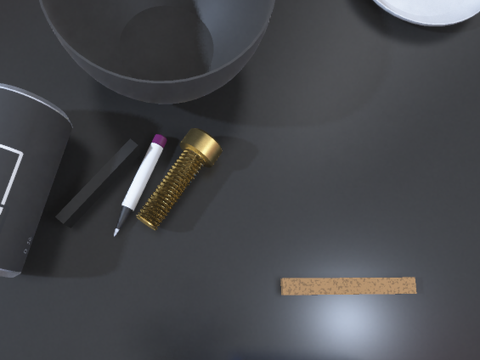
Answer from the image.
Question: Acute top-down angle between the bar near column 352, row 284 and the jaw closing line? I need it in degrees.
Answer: 1

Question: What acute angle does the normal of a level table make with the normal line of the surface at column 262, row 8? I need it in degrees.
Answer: 77

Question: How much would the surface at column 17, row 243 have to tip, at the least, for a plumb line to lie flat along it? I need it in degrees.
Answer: 19

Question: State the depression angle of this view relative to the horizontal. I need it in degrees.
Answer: 72

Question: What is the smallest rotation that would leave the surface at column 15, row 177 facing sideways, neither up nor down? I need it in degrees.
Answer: 48

